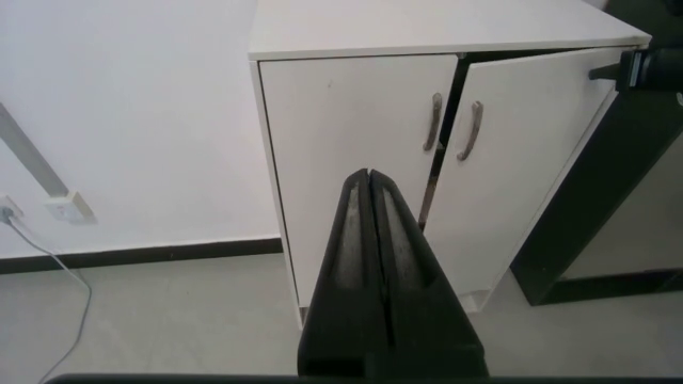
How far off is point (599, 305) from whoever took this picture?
115.2 centimetres
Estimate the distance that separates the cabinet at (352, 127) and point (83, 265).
115.3 centimetres
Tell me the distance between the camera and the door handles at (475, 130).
56.2 centimetres
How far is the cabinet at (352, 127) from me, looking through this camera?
53.8 centimetres
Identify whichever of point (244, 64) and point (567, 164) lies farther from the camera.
point (244, 64)
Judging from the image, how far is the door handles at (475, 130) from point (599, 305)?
99.7 centimetres
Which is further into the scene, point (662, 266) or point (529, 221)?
point (662, 266)
